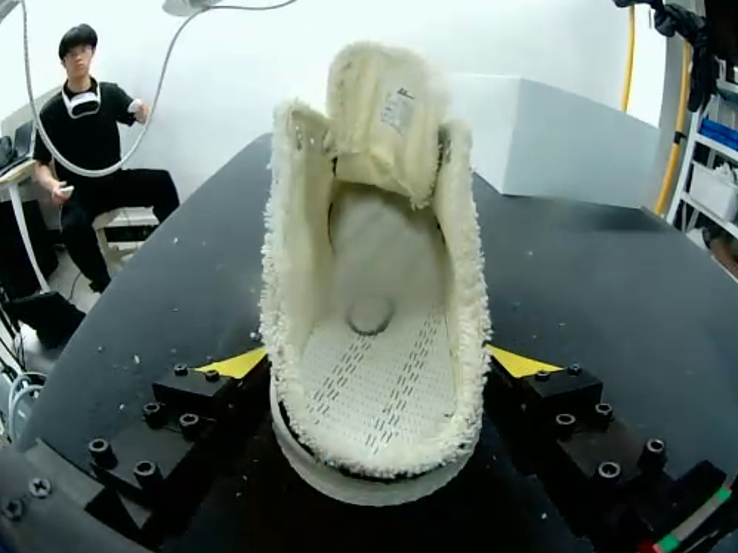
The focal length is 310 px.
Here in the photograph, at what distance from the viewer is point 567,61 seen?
3.526 feet

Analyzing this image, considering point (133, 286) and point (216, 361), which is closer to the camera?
point (216, 361)

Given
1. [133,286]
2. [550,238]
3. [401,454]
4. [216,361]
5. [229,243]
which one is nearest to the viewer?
[401,454]

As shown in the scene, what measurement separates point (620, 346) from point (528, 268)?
92 millimetres

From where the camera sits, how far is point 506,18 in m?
1.00

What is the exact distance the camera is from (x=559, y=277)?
0.658ft

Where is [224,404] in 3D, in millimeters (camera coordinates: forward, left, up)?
(72, 39, -35)

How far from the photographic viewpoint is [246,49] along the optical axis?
106.9cm

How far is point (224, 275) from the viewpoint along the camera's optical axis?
0.18 meters

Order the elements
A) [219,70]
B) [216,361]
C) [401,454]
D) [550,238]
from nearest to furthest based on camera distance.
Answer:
[401,454]
[216,361]
[550,238]
[219,70]

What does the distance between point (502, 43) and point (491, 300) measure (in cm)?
154.1

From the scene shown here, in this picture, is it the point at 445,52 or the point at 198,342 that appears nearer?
the point at 198,342

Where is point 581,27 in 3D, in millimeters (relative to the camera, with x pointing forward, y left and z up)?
(940, -1119, 1270)

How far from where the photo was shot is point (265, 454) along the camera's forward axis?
0.10 m

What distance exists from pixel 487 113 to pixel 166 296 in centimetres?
40.1

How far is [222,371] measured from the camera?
87 mm

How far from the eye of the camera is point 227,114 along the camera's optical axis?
1247 millimetres

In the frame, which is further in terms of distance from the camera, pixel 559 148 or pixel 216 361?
pixel 559 148

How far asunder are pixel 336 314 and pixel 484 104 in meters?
0.36

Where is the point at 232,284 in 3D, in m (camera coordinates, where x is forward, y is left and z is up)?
(0.179, 0.083, -0.006)

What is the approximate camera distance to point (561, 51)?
3.441ft

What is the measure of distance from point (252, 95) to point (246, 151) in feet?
3.39

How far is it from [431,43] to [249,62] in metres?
0.85
